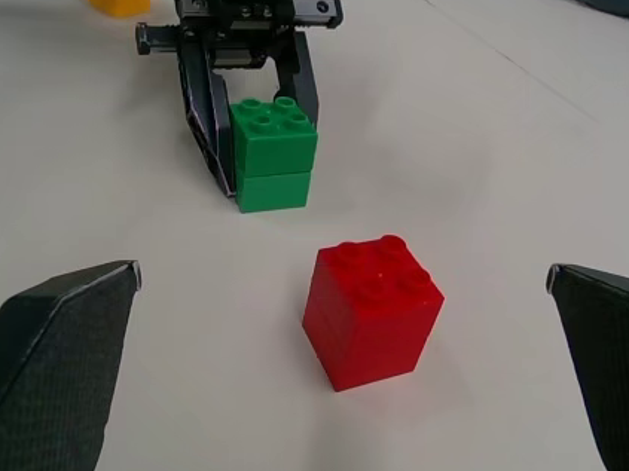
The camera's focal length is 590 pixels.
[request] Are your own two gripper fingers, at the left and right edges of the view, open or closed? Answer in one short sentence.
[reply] They are open and spread wide apart.
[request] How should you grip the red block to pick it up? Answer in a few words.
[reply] Squeeze it gently by opposite sides.
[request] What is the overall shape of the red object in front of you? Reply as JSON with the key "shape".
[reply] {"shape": "cube"}
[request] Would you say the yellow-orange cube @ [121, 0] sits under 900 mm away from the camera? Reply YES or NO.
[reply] YES
